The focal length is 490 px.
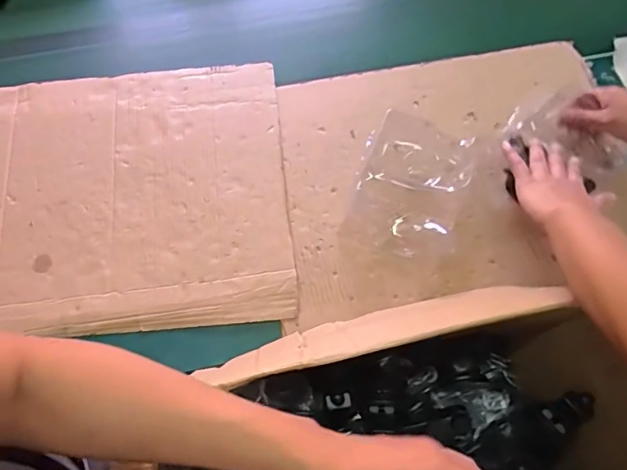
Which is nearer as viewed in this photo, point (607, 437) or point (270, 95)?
point (607, 437)

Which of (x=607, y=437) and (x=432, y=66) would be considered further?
(x=432, y=66)

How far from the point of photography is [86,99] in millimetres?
664

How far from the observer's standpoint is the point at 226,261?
0.617m

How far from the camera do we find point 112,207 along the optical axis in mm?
624

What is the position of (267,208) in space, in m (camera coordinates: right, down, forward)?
(-0.063, -0.036, 0.651)

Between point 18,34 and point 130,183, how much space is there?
1.016ft

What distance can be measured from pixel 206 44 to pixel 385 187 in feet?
1.200

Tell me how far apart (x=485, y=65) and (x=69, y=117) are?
59.4 cm

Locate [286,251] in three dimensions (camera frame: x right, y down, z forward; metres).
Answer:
(-0.036, 0.022, 0.632)

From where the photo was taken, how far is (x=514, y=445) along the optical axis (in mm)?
583

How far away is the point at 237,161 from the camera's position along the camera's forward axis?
25.94 inches

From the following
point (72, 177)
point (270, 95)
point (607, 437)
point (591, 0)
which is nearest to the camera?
point (607, 437)

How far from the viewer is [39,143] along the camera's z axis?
640mm

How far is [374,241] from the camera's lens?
0.640m

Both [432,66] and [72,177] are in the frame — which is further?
[432,66]

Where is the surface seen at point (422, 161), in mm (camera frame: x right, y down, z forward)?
(143, -98, 675)

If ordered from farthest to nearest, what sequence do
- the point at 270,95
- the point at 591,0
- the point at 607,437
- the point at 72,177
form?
the point at 591,0
the point at 270,95
the point at 72,177
the point at 607,437

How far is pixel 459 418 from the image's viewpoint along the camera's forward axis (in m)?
0.584

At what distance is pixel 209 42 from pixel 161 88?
0.128 m

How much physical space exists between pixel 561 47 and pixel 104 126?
2.141 ft

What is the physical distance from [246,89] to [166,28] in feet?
0.587

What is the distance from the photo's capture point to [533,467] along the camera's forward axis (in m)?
0.559
